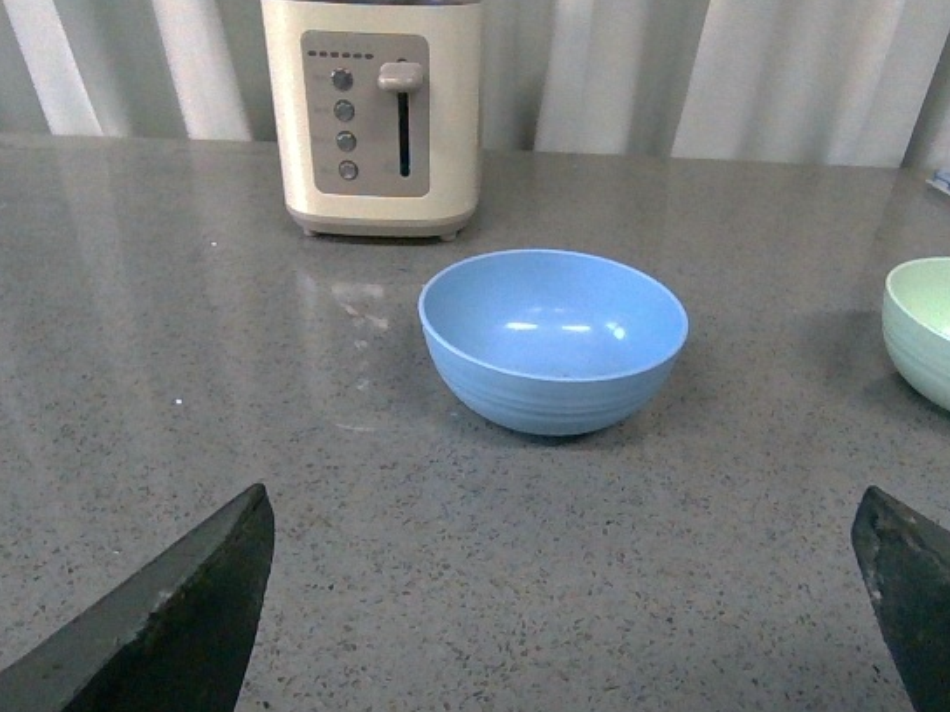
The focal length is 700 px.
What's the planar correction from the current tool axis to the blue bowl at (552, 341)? right by 3 centimetres, then down by 13 centimetres
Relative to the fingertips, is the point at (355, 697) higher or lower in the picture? lower
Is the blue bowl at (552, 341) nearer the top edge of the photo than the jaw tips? yes
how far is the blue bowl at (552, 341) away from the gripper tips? 32 centimetres
